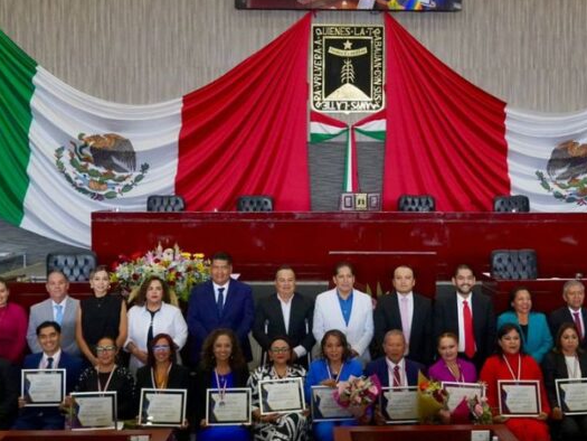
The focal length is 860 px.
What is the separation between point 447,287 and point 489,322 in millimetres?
1596

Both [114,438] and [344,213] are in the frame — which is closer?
[114,438]

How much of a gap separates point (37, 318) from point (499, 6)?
23.7 feet

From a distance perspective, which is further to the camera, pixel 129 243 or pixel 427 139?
pixel 427 139

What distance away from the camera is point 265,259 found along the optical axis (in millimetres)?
8875

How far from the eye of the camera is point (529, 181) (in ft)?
36.0

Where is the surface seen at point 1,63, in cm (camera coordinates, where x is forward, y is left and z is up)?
(1097, 364, 197)

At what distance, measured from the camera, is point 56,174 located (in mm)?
11005

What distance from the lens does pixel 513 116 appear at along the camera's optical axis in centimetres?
1097

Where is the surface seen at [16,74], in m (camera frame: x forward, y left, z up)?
(10.98, 3.47, 1.83)

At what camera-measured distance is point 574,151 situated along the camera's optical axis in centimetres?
1099

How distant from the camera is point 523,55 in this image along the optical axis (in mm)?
11113

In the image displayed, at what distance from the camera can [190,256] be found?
8.25 meters

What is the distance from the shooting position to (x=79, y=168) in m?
11.1

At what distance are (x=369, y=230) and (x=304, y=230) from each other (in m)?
0.68

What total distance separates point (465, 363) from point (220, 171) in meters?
5.58

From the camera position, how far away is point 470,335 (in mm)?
6722

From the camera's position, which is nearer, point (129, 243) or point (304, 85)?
point (129, 243)

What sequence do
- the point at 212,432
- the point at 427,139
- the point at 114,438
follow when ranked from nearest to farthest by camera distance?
the point at 114,438 → the point at 212,432 → the point at 427,139

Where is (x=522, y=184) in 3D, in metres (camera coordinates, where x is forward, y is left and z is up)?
(10.96, -2.97, 0.47)

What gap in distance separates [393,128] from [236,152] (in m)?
2.04

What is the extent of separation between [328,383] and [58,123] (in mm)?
6497

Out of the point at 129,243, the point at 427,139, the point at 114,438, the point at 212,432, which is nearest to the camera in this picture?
the point at 114,438
